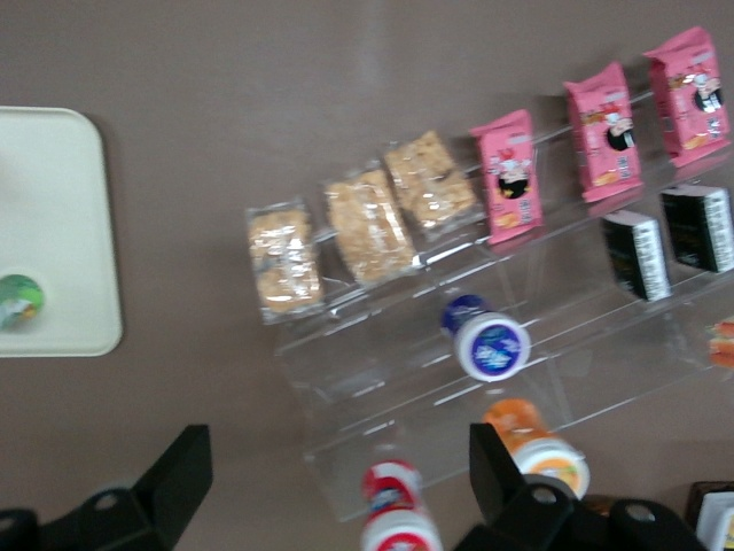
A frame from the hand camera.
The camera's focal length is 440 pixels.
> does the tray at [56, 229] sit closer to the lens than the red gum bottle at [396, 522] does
nope
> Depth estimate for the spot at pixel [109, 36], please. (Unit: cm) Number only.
44.0
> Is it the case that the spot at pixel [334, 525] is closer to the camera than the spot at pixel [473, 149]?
nope
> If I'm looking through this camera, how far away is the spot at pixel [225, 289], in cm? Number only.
50.1
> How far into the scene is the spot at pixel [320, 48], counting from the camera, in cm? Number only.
45.5
